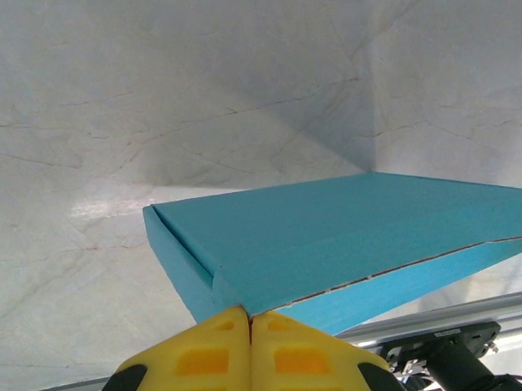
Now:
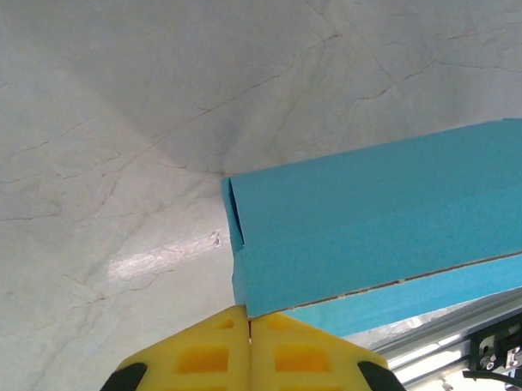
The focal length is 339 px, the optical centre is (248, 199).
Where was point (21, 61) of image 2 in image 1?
[86, 26]
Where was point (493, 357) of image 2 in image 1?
[395, 364]
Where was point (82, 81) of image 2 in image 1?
[135, 58]
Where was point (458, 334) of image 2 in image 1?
[375, 341]
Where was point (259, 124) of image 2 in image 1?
[272, 135]
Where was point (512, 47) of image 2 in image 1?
[483, 126]
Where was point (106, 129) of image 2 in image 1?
[143, 105]
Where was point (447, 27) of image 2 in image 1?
[442, 96]
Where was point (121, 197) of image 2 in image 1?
[138, 166]
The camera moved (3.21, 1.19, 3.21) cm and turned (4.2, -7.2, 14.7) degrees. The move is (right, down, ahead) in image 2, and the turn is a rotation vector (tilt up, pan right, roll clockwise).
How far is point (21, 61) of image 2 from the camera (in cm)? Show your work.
Match in image 1: (86, 26)
Lens distortion: small
With the camera's turn undone = (86, 26) rotated by (-4.2, 7.2, -14.7) degrees = (107, 102)
Parallax in x = 107 − 21 = 86 px
Pixels from centre = 107 − 248 = -141 px
Depth = (focal length × move right − pixels from centre × move ahead) / parallax = (339 × 3.21 − (-141) × 3.21) / 86 = (1088.19 − (-452.61)) / 86 = 1540.8 / 86 = 17.9 cm
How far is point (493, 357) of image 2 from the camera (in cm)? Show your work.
Match in image 1: (395, 364)
Lens distortion: small
With the camera's turn undone = (395, 364) rotated by (-4.2, 7.2, -14.7) degrees = (501, 356)
Parallax in x = 501 − 493 = 8 px, too small to triangulate
Depth by eye ≈ 37.7 cm
